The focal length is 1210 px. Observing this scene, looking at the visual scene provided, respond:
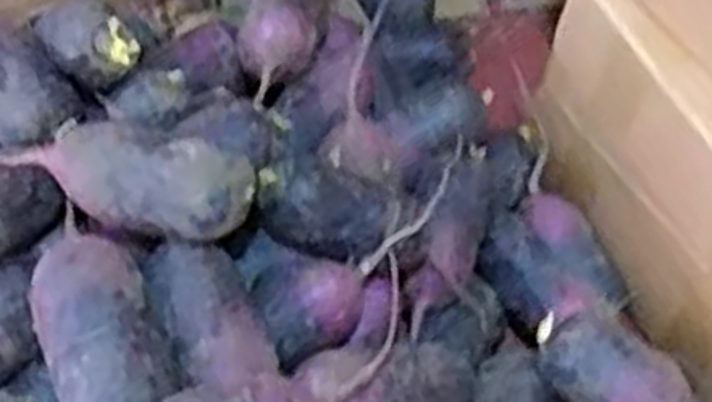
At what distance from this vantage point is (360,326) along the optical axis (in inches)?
30.93

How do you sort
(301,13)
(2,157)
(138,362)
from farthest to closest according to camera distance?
(301,13) > (2,157) > (138,362)

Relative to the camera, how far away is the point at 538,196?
3.002 feet

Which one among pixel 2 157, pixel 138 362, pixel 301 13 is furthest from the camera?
pixel 301 13

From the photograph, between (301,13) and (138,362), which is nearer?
(138,362)

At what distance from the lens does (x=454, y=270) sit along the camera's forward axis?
81.4 cm

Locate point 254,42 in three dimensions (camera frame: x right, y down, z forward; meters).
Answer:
(-0.071, -0.110, 0.840)

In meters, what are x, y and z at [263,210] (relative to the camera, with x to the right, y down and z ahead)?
(-0.057, 0.006, 0.751)

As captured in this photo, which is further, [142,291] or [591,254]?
[591,254]

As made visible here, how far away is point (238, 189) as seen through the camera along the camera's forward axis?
709 mm

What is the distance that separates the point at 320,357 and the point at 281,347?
35mm

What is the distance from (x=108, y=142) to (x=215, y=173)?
0.069m

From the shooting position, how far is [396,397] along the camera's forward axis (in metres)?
0.731

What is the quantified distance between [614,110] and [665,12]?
0.263 ft

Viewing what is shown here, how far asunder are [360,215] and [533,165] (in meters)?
0.217

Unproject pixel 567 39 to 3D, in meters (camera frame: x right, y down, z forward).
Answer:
(0.150, -0.115, 0.867)

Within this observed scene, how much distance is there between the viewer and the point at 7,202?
0.725 meters

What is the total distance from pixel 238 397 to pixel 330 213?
0.160 m

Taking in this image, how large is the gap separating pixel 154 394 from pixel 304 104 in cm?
27.4

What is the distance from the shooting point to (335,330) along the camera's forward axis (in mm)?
757

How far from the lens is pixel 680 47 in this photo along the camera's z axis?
2.580 feet

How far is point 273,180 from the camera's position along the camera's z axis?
2.471 ft

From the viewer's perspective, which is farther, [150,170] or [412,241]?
[412,241]
